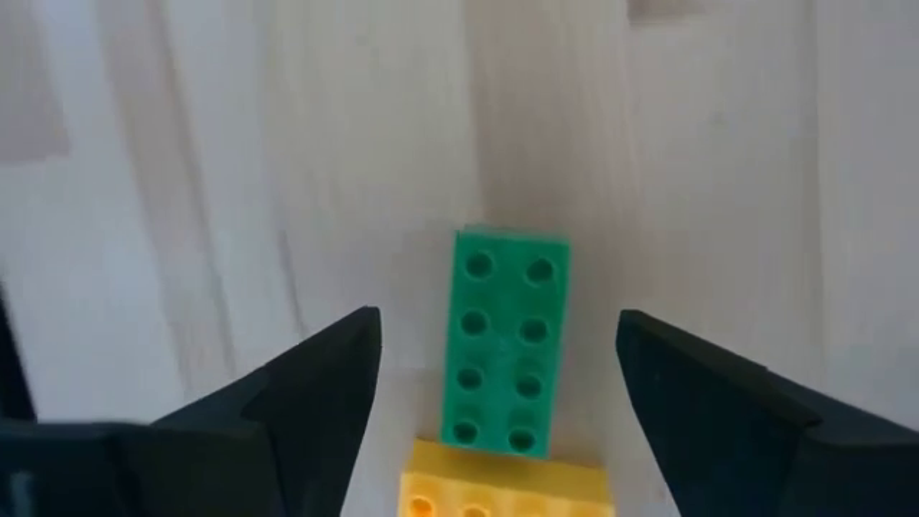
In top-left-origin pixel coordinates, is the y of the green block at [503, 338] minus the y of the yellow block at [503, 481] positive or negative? negative
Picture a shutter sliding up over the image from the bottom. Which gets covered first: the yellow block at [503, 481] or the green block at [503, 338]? the yellow block
